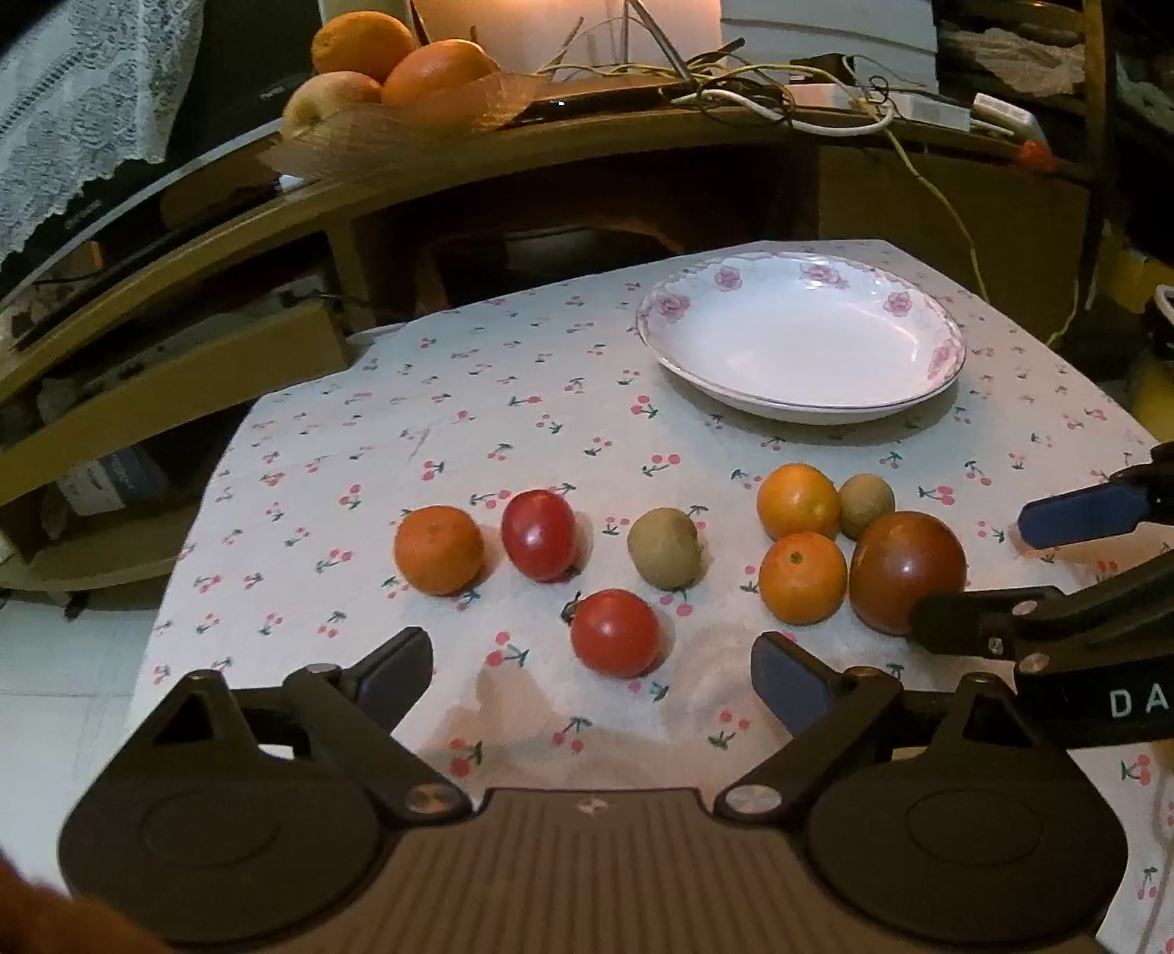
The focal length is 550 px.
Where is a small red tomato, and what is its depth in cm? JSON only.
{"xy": [615, 633], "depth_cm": 16.5}
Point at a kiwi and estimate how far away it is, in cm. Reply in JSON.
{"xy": [662, 547], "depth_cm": 18.7}
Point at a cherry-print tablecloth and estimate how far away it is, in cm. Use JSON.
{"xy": [514, 397], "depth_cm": 30.3}
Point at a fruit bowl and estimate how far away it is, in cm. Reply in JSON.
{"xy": [412, 111], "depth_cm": 27.2}
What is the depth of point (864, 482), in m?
0.19
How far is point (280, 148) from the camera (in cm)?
27.0
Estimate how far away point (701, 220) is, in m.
0.47
